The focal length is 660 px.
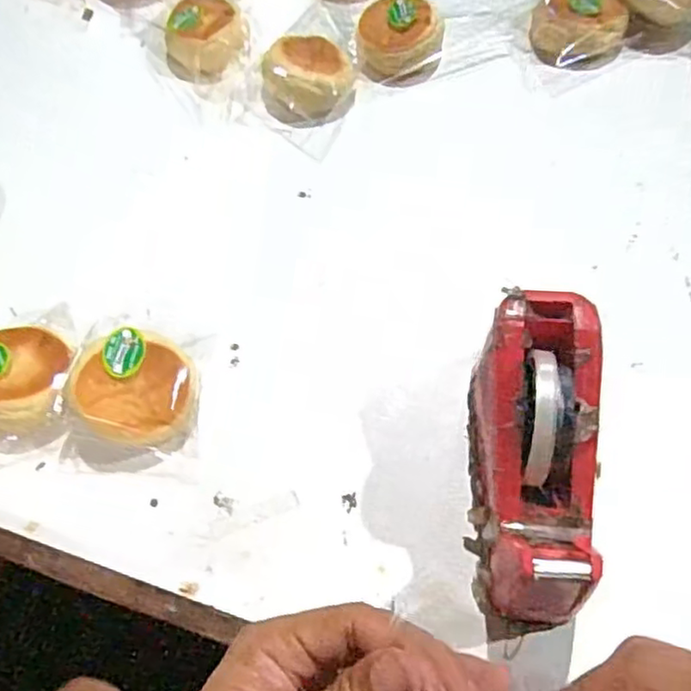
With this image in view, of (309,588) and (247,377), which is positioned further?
(247,377)

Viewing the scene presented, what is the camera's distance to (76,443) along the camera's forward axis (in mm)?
514

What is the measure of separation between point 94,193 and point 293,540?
14.96 inches

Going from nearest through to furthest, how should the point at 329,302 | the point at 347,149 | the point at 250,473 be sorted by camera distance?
the point at 250,473
the point at 329,302
the point at 347,149

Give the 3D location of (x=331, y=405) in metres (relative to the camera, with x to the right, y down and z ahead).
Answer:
(-0.011, 0.048, 0.531)

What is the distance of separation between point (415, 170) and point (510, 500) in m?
0.340

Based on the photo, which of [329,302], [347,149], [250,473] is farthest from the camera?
[347,149]

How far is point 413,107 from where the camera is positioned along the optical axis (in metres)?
0.660

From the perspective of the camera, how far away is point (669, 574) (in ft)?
1.527

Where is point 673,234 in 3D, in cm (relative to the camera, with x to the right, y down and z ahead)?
(29.1, -9.9, 58.2)

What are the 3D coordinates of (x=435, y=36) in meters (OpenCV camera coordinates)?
(0.089, -0.307, 0.653)

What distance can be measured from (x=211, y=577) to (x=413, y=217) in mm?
355

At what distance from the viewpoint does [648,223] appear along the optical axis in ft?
1.925

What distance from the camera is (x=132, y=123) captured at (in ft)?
2.174

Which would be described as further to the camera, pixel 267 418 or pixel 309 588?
pixel 267 418

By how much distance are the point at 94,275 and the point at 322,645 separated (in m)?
0.448

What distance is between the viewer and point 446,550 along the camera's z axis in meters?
0.473

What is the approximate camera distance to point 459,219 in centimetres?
60.4

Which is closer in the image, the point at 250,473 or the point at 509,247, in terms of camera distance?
the point at 250,473

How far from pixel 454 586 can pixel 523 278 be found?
0.857 ft

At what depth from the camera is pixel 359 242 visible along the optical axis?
0.599 metres

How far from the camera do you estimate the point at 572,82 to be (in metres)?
0.663

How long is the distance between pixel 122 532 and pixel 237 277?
23.2 centimetres
